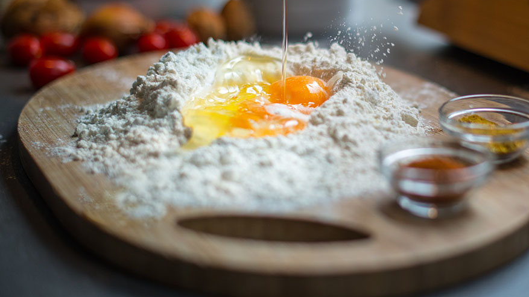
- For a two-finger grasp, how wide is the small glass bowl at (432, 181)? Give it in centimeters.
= 5.7
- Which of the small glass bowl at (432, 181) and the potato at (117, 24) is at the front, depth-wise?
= small glass bowl
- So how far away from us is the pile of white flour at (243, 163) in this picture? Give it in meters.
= 0.557
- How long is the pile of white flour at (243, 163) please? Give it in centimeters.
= 21.1
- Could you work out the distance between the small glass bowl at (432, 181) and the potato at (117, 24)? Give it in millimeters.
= 398
